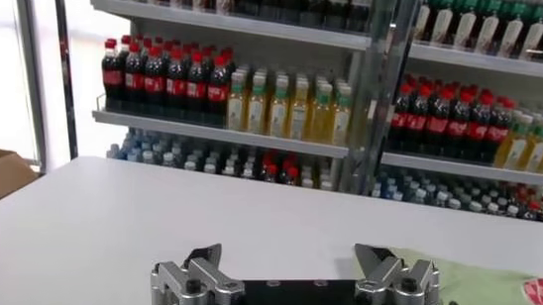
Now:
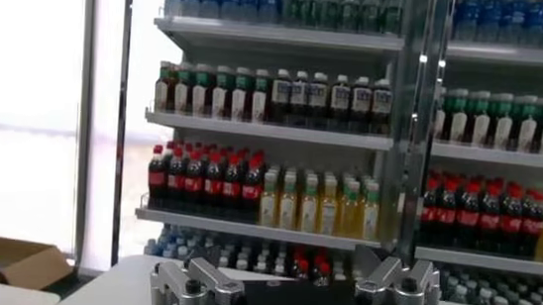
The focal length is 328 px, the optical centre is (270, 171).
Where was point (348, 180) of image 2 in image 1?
[320, 83]
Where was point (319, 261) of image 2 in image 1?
[288, 166]
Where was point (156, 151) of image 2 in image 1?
[108, 45]
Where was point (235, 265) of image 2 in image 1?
[203, 169]
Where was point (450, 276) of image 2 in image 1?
[412, 181]
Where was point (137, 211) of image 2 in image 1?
[94, 113]
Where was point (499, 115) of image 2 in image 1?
[487, 13]
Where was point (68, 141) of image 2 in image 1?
[4, 32]
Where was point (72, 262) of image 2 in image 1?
[37, 169]
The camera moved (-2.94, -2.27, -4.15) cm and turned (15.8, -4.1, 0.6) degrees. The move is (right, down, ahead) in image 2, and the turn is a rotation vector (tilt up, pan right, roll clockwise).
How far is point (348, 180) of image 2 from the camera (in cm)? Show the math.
Match in image 1: (320, 83)
Lens distortion: small
Without the rotation = (320, 83) rotated by (-15.8, 4.1, -0.6) degrees = (342, 174)
Shift in x = 342 - 348 = -6 px, too small to triangulate
Depth by eye ≈ 118.7 cm
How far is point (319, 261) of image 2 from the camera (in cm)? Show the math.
Match in image 1: (288, 166)
Lens distortion: small
Without the rotation = (288, 166) rotated by (-15.8, 4.1, -0.6) degrees = (313, 258)
Shift in x = 313 - 319 = -6 px, too small to triangulate
Depth by eye ≈ 119.2 cm
